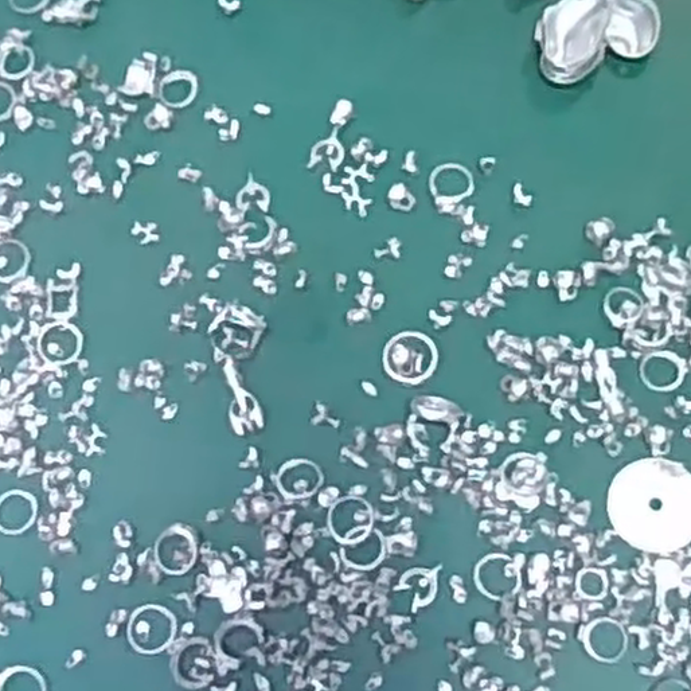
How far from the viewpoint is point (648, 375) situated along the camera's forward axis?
0.47m

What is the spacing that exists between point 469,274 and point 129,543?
20.7 cm

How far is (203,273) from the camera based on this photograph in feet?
1.64

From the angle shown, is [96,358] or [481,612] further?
[96,358]

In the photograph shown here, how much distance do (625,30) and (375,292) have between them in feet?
0.65

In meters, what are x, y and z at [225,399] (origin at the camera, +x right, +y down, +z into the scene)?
(-0.057, 0.026, 0.475)

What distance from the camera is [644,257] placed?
485mm

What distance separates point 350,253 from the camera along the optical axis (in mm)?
497

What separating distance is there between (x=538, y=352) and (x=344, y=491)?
114 mm

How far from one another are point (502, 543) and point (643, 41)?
10.92 inches

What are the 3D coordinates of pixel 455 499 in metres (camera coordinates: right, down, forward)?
(0.051, 0.071, 0.452)

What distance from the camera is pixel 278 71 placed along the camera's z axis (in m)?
0.54

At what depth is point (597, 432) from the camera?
45.9 centimetres

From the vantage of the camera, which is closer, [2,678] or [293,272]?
[2,678]

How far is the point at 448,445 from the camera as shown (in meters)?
0.46

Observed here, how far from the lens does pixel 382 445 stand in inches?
18.23

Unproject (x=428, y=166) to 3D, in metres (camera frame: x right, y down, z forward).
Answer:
(0.043, -0.091, 0.511)

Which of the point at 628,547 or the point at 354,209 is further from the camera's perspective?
the point at 354,209

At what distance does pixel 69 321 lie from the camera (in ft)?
1.63

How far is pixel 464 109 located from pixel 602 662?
0.930 ft

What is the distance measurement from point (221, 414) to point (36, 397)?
0.294 ft
